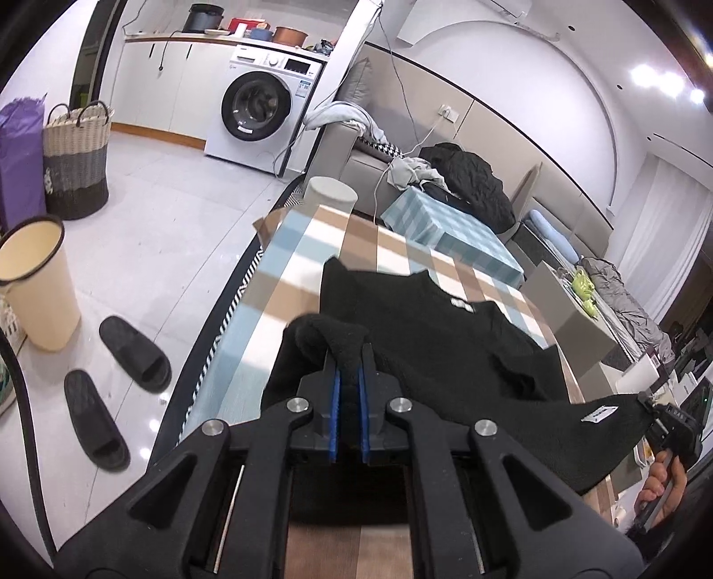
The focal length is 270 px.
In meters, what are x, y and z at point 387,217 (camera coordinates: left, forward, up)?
(-0.242, 1.706, 0.425)

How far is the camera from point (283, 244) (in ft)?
1.428

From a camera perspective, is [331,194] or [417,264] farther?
[331,194]

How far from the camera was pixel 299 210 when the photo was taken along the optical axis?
0.544 meters

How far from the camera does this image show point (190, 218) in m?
1.206

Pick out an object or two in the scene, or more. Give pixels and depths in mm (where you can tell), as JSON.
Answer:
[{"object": "checked tablecloth", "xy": [302, 249], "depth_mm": 446}, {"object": "black knit sweater", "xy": [445, 339]}]

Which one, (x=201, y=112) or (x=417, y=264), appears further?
(x=201, y=112)

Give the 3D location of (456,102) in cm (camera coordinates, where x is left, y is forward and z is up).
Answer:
(-97.8, 197.3, 165.5)

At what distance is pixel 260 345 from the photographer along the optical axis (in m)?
0.273

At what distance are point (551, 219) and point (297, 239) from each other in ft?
10.726

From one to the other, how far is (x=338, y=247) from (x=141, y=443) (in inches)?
27.36

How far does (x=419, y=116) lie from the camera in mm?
2056

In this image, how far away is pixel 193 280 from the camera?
0.942 metres

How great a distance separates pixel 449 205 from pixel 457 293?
51.15 inches

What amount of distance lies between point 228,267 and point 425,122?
6.826ft

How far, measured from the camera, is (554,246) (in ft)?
7.549

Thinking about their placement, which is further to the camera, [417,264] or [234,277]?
[234,277]

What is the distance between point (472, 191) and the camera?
1.759m
